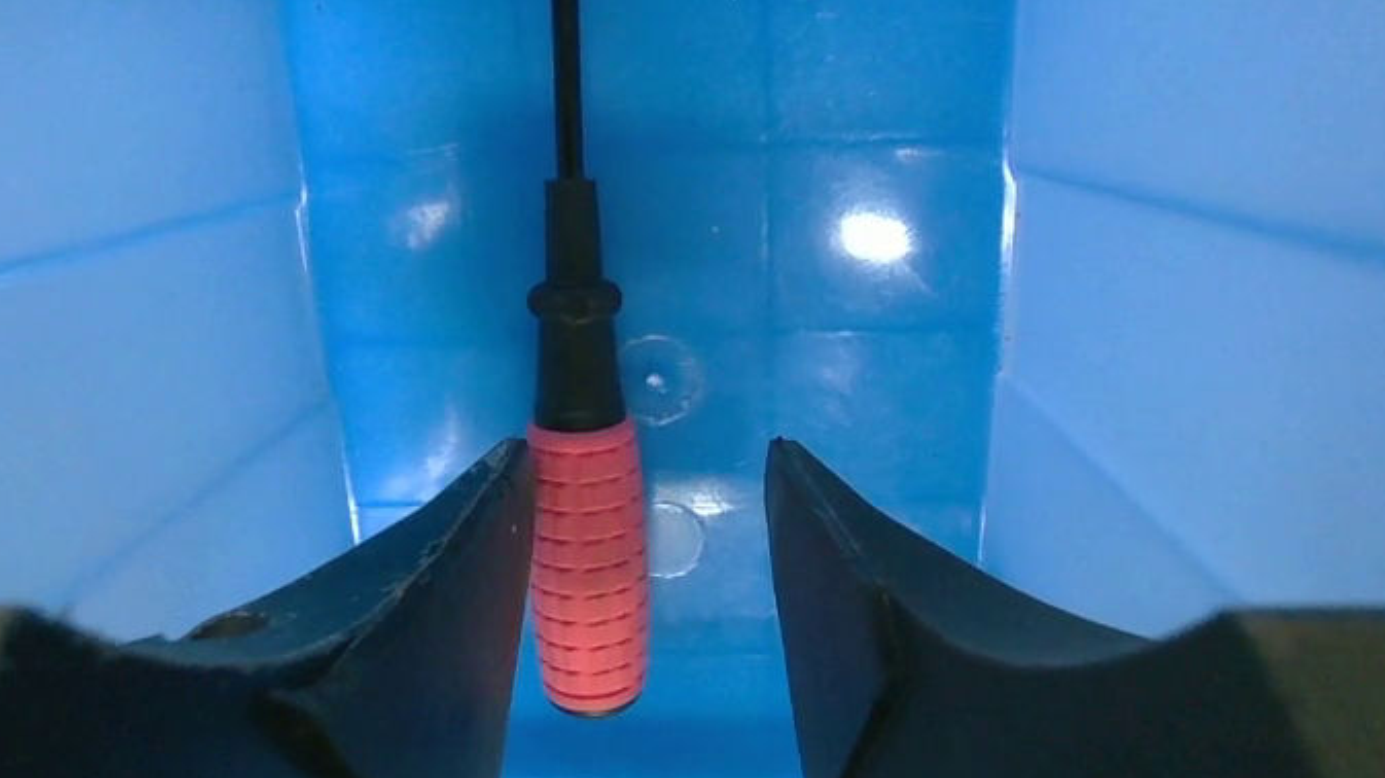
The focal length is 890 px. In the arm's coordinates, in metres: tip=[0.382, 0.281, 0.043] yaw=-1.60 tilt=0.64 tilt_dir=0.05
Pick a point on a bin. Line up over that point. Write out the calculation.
Bin: at (33, 219)
Going straight down, the gripper lands at: (660, 415)
Error right in the image: about -0.065 m
Error up in the image: about 0.044 m
Image right, in the arm's axes = (cos(yaw), sin(yaw)) = (cos(-1.60), sin(-1.60)) = (-0.029, -1.000)
Image up, in the arm's axes = (-sin(yaw), cos(yaw)) = (1.000, -0.029)
Move = error right * image right + error up * image up = -0.065 * (-0.029, -1.000) + 0.044 * (1.000, -0.029) = (0.046, 0.064) m
New position = tip + move = (0.382, 0.281) + (0.046, 0.064) = (0.428, 0.345) m
Distance to move = sqrt(0.046^2 + 0.064^2) = 0.079 m
Lined up before the move (within 0.02 m)? 0.079 >= 0.02, so no
